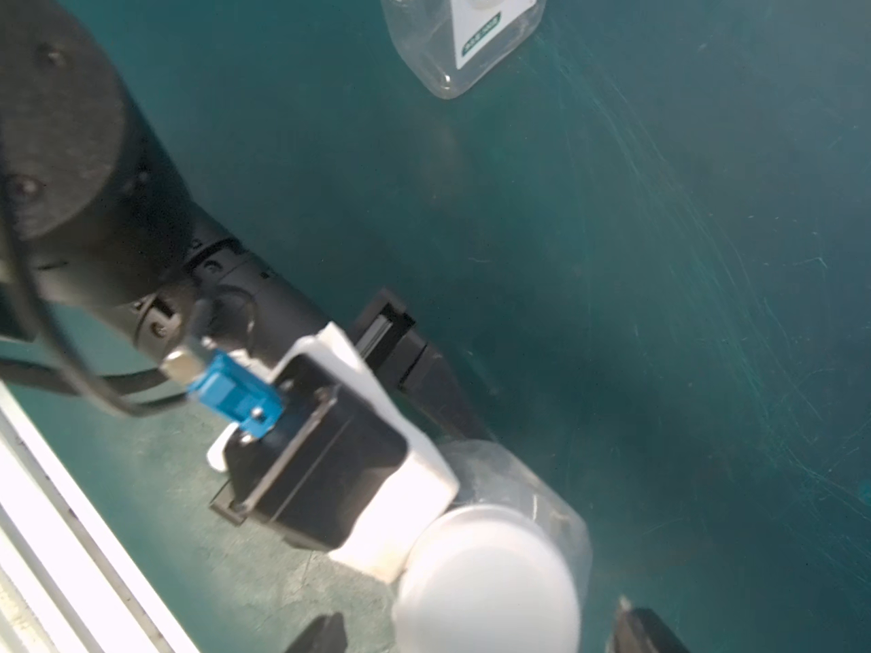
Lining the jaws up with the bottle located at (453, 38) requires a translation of 1 cm left and 13 cm up.
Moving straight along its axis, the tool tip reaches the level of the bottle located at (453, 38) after 24 cm.
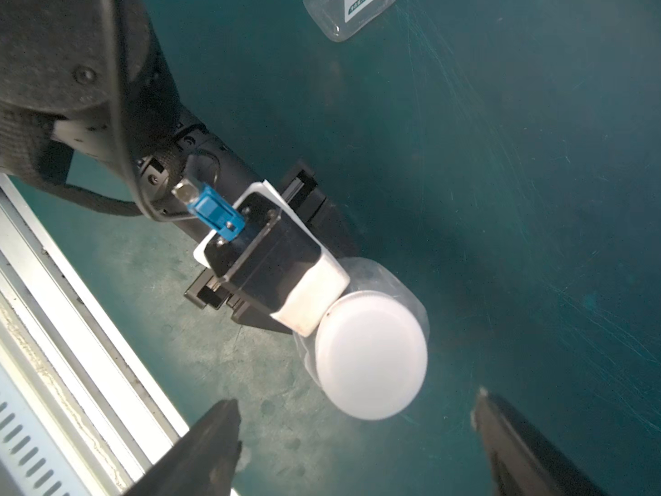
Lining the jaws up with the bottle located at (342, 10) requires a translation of 1 cm left and 14 cm up.
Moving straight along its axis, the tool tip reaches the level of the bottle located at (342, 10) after 26 cm.
